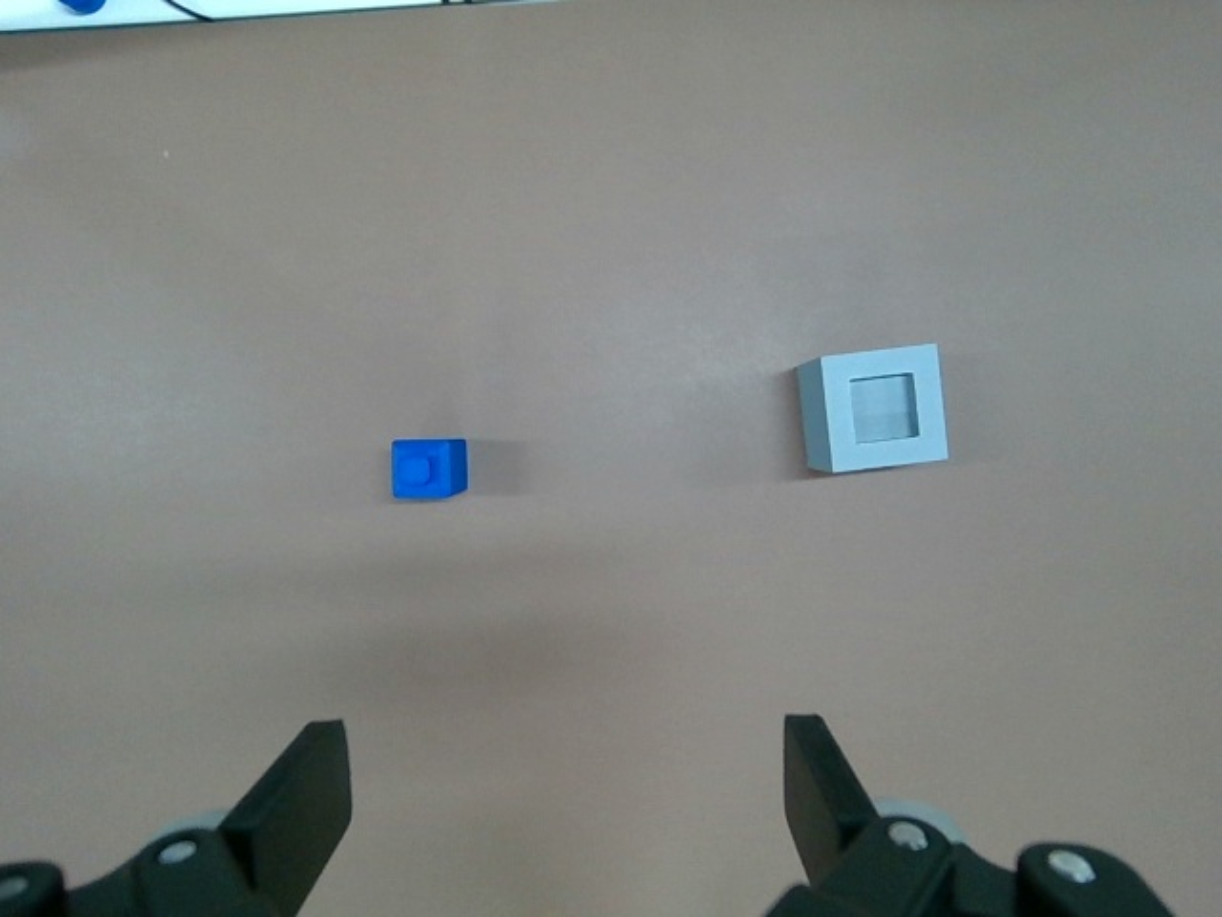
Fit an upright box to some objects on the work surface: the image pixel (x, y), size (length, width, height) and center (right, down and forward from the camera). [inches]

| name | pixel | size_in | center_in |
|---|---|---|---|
| blue block | [877, 407] | [4.0, 3.5, 3.2] | [8.1, -1.6, 23.8] |
| blue block | [421, 469] | [2.0, 1.8, 2.8] | [-5.8, 0.3, 24.3] |

